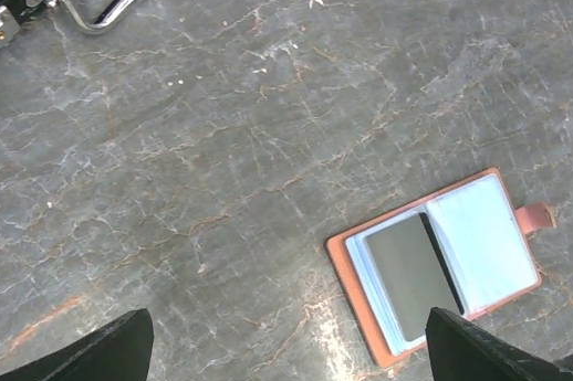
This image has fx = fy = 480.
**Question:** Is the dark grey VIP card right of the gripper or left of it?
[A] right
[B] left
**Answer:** A

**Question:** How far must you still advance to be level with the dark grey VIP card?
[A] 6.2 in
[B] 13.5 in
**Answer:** A

